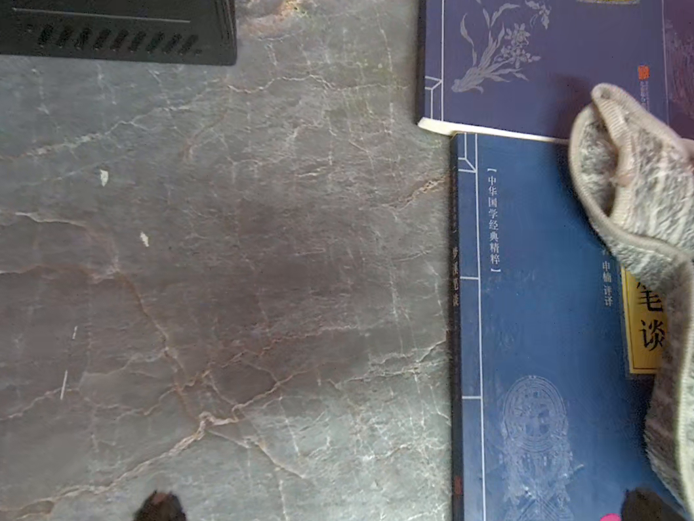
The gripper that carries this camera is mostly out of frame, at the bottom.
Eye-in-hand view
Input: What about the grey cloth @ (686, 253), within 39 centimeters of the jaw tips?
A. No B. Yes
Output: B
